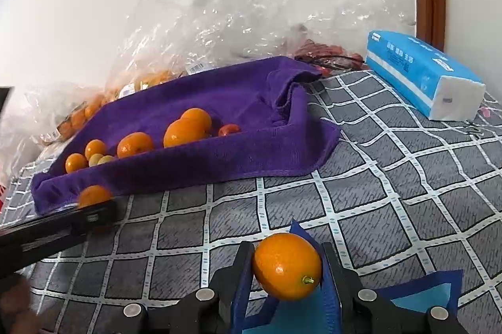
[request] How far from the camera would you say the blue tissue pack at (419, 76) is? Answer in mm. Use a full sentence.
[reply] The blue tissue pack at (419, 76) lies at roughly 207 millimetres from the camera.
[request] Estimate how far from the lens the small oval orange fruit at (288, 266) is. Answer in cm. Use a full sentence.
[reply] From where the picture was taken, the small oval orange fruit at (288, 266) is about 9.7 centimetres away.
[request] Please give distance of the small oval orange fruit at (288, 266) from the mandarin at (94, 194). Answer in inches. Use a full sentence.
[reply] As the crow flies, the small oval orange fruit at (288, 266) to the mandarin at (94, 194) is 6.8 inches.
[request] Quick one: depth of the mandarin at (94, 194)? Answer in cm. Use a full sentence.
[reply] The estimated depth of the mandarin at (94, 194) from the camera is 15.7 centimetres.
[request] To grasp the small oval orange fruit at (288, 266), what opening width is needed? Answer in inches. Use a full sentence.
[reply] For the small oval orange fruit at (288, 266), the width is 1.1 inches.
